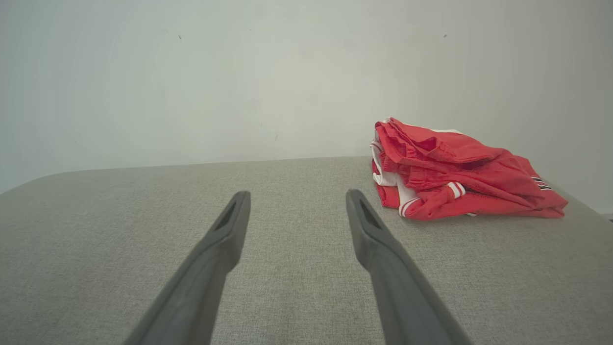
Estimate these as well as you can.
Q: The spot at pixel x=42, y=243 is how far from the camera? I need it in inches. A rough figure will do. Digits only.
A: 11
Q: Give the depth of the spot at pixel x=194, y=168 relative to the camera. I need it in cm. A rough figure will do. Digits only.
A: 47
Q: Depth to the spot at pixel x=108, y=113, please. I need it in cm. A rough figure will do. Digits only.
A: 64
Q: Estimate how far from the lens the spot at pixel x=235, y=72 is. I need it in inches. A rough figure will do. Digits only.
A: 23
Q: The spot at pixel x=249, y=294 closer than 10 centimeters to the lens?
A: No
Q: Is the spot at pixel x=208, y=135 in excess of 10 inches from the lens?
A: Yes
